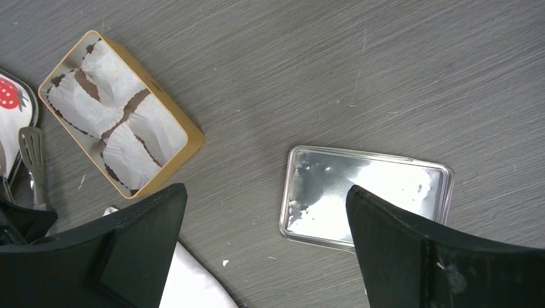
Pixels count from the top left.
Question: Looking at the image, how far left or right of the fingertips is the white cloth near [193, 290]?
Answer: 9.6cm left.

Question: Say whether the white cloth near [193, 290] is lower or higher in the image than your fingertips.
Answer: Lower.

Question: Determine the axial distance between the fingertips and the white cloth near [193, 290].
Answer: 1.7cm.

